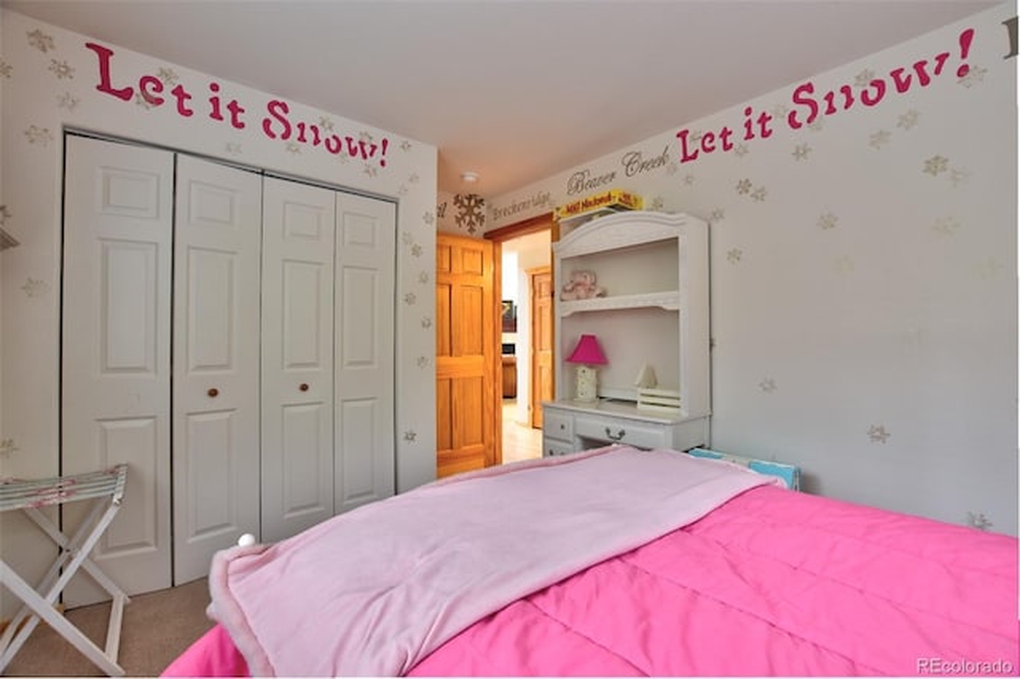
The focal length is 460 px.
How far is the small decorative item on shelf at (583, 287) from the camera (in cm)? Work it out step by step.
Edges: (560, 295), (606, 291)
Real span: about 31.4 cm
Apparent span = sqrt((606 - 560)^2 + (295 - 291)^2) = 46 px
Distance = focal length * real span / apparent span = 460 * 31.4 / 46 = 314.0 cm
